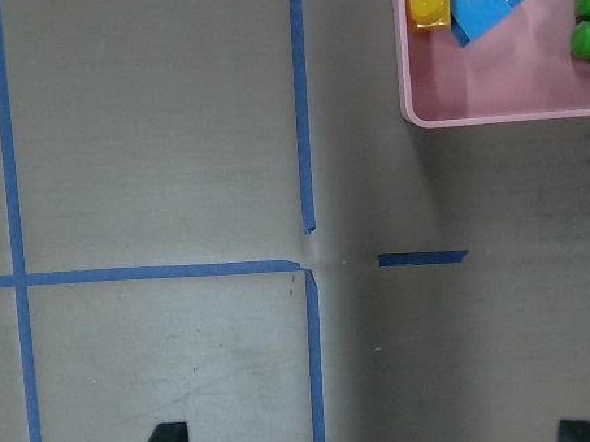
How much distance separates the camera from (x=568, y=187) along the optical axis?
0.477 meters

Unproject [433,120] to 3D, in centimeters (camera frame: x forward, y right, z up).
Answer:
(47.6, 11.1, 8.1)

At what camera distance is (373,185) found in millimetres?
486

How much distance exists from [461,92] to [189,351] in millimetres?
307

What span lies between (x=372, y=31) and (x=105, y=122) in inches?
8.88

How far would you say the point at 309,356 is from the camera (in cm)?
50.3

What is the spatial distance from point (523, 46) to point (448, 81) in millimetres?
64

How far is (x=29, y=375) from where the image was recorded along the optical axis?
51.8 centimetres

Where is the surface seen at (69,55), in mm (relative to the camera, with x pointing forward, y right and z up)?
(490, -179, 132)

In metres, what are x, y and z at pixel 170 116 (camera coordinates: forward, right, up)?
(0.490, -0.099, 0.084)

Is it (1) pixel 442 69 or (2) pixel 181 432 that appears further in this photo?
(1) pixel 442 69

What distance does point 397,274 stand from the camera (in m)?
0.492

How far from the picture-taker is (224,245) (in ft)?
1.634

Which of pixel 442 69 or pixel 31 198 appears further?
pixel 31 198

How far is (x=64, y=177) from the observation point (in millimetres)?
500

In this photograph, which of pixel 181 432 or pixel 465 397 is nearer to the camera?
pixel 181 432

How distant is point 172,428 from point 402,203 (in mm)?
368

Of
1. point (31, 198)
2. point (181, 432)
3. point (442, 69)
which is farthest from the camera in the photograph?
point (31, 198)

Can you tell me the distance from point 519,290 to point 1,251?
1.397ft

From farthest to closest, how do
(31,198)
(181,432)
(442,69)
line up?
(31,198) > (442,69) > (181,432)

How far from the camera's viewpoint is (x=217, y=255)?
49.9 cm

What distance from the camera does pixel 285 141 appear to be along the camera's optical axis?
1.596 ft

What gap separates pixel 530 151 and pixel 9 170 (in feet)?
1.385
